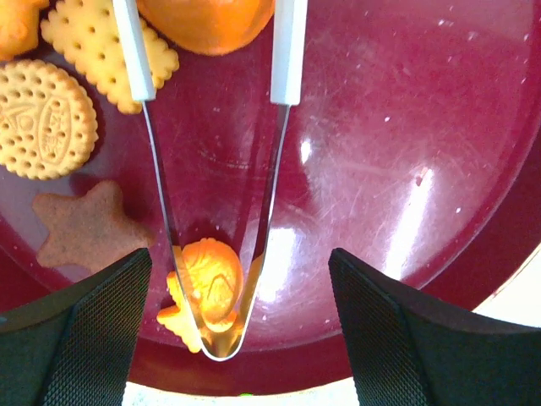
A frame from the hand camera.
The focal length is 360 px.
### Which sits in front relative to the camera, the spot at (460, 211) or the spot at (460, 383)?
spot at (460, 383)

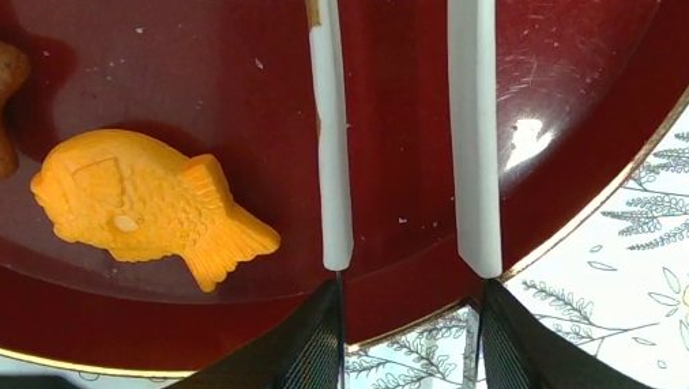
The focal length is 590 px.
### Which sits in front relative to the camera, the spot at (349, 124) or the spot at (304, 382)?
spot at (304, 382)

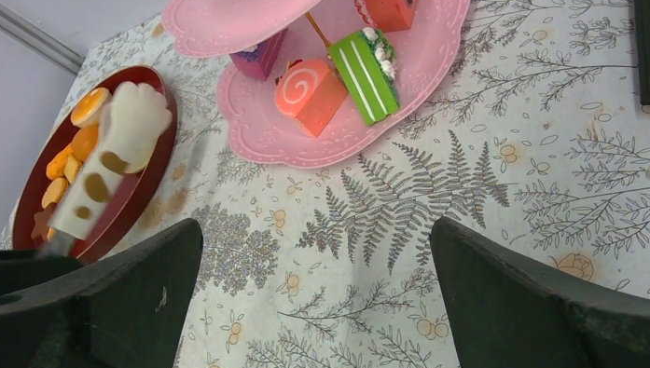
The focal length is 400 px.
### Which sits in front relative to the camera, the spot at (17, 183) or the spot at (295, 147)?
spot at (295, 147)

